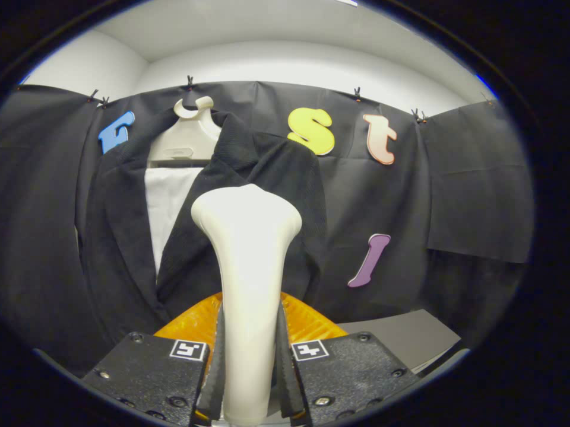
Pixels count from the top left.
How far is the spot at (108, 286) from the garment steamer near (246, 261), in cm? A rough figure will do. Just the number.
27
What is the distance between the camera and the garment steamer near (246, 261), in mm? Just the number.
116
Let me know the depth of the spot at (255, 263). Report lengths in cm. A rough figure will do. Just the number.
12
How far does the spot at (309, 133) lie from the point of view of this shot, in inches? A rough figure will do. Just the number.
28
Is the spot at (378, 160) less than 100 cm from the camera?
Yes.
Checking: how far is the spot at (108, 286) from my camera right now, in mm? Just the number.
177
